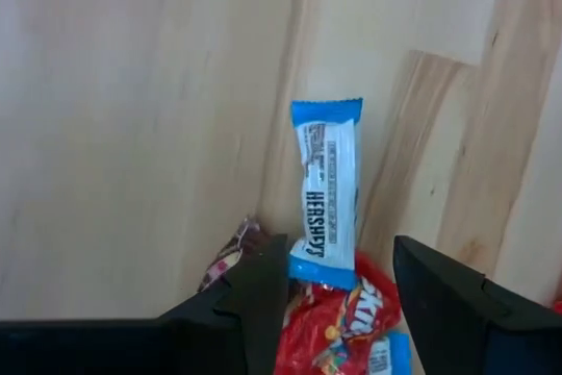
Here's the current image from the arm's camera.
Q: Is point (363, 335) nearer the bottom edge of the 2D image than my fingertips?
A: Yes
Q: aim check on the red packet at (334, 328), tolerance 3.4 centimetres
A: No
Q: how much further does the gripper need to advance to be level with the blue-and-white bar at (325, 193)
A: Roughly 5.0 centimetres
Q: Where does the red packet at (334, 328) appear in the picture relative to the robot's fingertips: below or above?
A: Below
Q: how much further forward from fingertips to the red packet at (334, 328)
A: Roughly 3.0 centimetres
